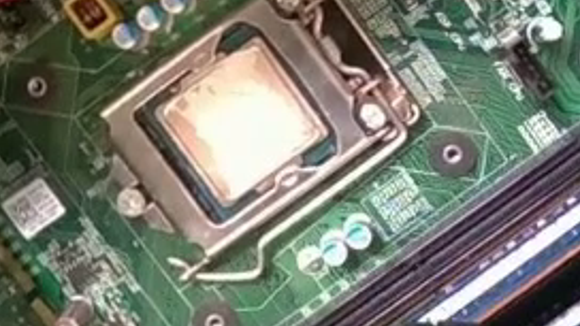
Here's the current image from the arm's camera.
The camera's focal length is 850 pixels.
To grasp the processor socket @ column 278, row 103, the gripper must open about 6.7 cm.
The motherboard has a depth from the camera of 20.8 cm.
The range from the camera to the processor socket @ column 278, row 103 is 20.8 cm.
